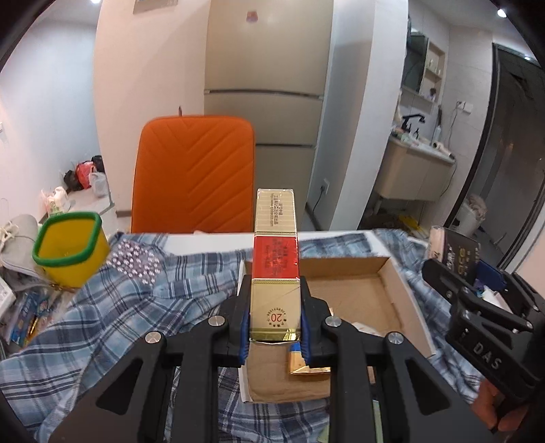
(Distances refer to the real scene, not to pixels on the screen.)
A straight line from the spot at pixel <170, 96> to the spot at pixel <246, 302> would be 56.4 inches long.
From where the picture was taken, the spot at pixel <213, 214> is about 21.2 inches away.
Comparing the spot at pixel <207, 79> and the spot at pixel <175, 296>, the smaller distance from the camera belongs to the spot at pixel <175, 296>.
